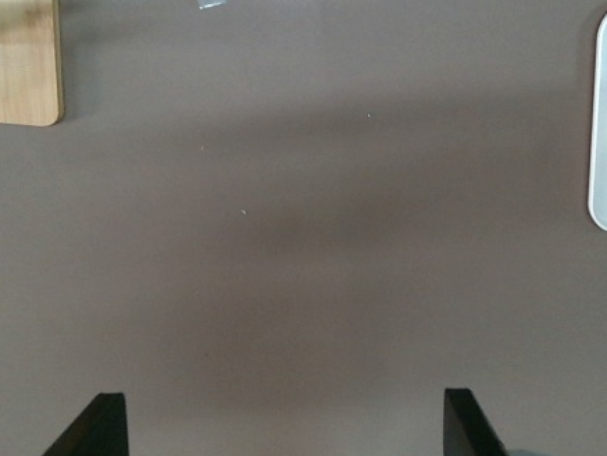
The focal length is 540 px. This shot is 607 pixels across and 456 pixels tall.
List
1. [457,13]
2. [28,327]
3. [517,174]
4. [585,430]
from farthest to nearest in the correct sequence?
[585,430], [28,327], [517,174], [457,13]

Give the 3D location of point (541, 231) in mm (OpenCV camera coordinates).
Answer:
(234, 3, 522)

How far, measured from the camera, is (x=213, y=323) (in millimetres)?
555

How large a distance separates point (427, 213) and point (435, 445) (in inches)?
11.00

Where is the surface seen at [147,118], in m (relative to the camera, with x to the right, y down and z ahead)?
(-0.139, -0.098, 0.481)

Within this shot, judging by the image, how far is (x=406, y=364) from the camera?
1.886 feet

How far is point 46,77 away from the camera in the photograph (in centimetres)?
45.8

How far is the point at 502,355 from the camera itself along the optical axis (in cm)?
57.1

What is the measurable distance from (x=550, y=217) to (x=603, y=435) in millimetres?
284

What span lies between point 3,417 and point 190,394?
20.4 centimetres

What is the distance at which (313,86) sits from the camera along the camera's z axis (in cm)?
47.2

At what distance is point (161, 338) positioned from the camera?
0.56 meters

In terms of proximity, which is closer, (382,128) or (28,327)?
(382,128)

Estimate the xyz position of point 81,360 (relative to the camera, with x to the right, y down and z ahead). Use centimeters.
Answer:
(-22.9, 13.7, 57.0)

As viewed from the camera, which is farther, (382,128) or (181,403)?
(181,403)

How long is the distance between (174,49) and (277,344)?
30.5cm

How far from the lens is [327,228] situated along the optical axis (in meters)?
0.52

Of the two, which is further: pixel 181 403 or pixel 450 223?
pixel 181 403

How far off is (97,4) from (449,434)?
44.2cm

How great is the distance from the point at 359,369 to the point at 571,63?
365 mm

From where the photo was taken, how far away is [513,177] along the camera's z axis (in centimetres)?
50.2

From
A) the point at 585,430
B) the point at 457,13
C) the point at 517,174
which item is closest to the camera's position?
the point at 457,13

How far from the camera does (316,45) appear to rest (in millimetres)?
459
